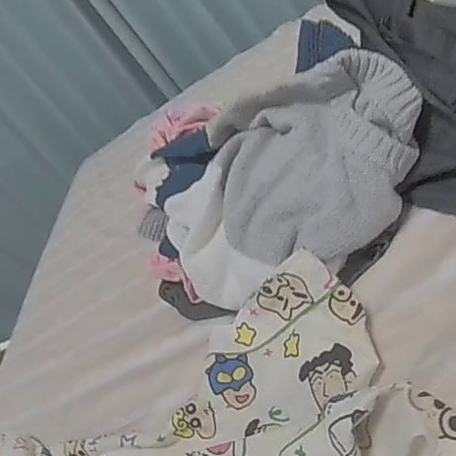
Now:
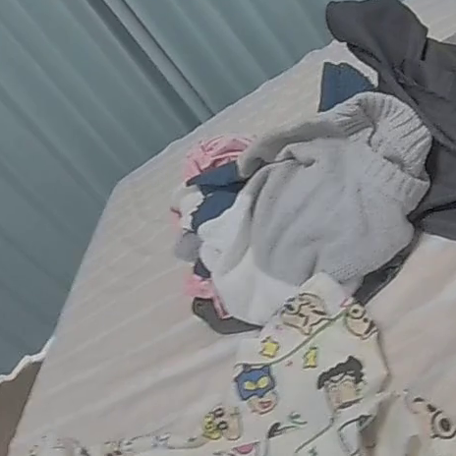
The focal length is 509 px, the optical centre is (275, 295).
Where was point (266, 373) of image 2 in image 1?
[242, 364]
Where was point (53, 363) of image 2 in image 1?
[15, 354]
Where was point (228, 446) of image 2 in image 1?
[201, 446]
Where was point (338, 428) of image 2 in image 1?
[328, 426]
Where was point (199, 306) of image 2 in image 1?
[166, 289]
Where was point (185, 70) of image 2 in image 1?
[152, 46]
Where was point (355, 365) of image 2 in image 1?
[342, 353]
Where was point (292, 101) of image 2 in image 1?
[266, 73]
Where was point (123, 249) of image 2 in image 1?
[88, 231]
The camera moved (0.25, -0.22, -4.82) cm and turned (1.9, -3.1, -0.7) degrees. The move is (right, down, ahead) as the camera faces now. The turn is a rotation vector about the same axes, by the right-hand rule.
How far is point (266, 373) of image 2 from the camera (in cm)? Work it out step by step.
In image 1: (242, 364)
Lens distortion: small
Corrected for the turn = (242, 364) rotated by (-1.9, 3.1, 0.7) degrees = (269, 381)
Disparity in y = 381 - 373 = 8 px, too small to triangulate
Estimated depth ≈ 46.8 cm
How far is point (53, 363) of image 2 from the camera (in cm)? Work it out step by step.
In image 1: (15, 354)
Lens distortion: too large to triangulate
Estimated depth ≈ 81.7 cm
